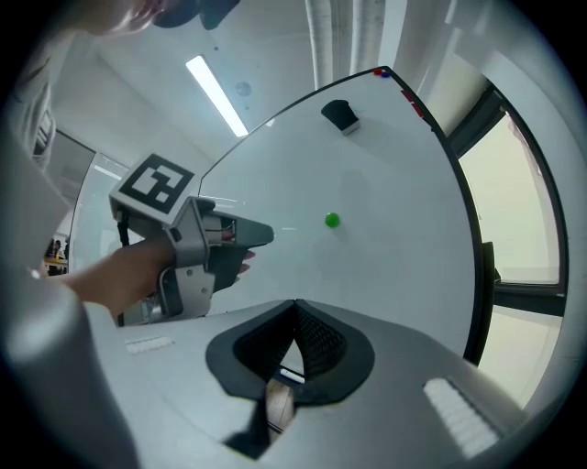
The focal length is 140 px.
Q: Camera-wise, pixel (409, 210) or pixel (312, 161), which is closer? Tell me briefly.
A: Pixel (409, 210).
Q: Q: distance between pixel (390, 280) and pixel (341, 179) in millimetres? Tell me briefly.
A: About 228 millimeters, straight-line.
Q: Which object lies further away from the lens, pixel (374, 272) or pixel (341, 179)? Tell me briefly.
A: The more distant is pixel (341, 179).
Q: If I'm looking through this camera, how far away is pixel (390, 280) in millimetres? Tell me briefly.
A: 213 millimeters or so.
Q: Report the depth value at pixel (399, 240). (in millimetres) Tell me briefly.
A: About 213 millimeters from the camera.
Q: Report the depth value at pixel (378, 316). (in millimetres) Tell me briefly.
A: About 213 millimeters from the camera.
